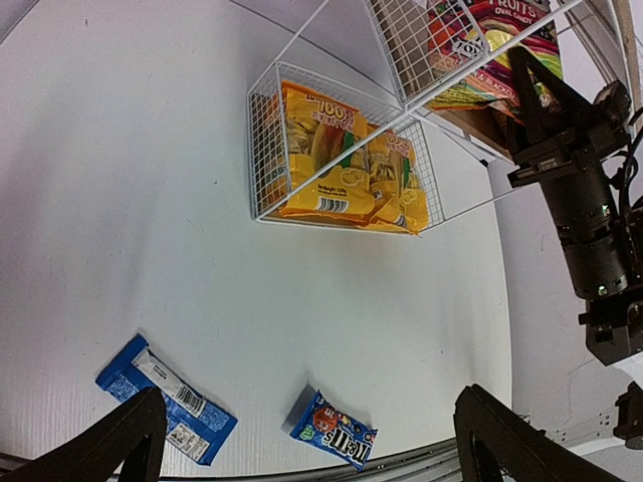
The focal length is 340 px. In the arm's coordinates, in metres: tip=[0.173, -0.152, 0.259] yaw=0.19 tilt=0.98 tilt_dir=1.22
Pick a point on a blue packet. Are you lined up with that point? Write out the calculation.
Blue packet: pixel (199, 427)
Where the gripper would land if it went straight down: (148, 365)
Gap right in the image ≈ 0.052 m
Gap up in the image ≈ -0.059 m
Image right, in the arm's axes = (cos(yaw), sin(yaw)) = (cos(0.19), sin(0.19)) = (0.982, 0.189)
Image up, in the arm's axes = (-sin(yaw), cos(yaw)) = (-0.189, 0.982)
Move = gap right * image right + gap up * image up = 0.052 * (0.982, 0.189) + (-0.059) * (-0.189, 0.982) = (0.062, -0.048) m
Target = tip + move = (0.173, -0.152) + (0.062, -0.048) = (0.235, -0.200) m
Length of the move = sqrt(0.062^2 + (-0.048)^2) = 0.078 m
Lined up (within 0.02 m)? 0.078 >= 0.02, so no
